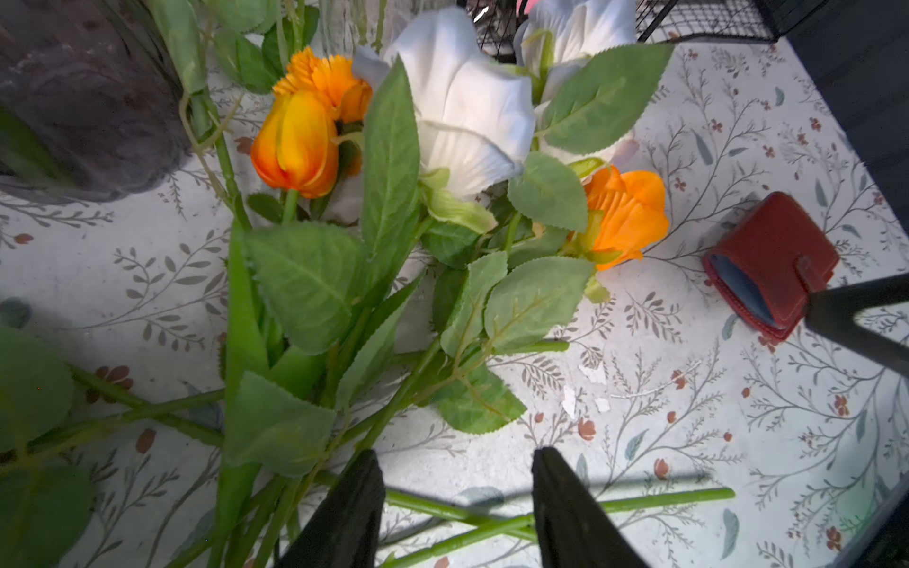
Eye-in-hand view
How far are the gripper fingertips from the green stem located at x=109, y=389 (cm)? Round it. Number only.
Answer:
15
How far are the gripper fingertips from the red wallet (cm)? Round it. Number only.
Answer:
28
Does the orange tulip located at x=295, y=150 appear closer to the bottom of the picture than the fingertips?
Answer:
no
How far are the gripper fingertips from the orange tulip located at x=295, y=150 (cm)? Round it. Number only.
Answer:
12
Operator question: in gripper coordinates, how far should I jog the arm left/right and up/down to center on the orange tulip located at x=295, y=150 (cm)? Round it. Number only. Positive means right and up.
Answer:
(-6, 7)
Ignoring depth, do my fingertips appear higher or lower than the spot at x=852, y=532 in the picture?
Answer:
higher
